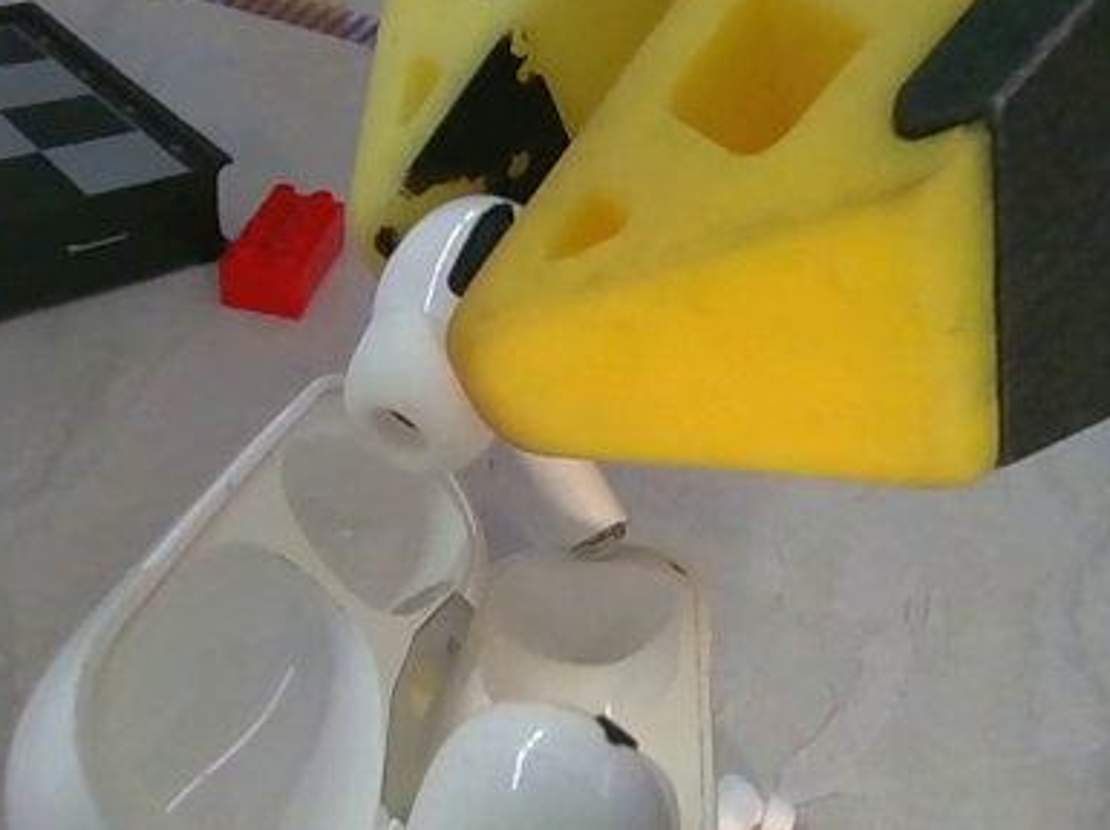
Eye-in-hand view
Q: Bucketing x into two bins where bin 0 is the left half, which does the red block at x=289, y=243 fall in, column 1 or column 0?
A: column 0
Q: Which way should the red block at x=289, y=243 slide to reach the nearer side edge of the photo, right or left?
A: left
